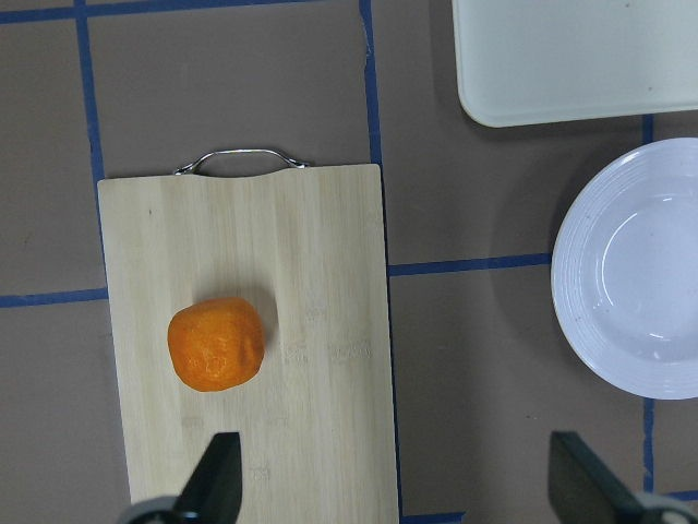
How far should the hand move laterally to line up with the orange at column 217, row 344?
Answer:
left 0.116 m
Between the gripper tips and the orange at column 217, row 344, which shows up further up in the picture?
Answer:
the orange at column 217, row 344
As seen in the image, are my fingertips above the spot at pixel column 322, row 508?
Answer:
yes
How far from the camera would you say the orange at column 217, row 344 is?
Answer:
0.384 m
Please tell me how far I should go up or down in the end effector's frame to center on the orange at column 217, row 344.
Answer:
down 0.029 m
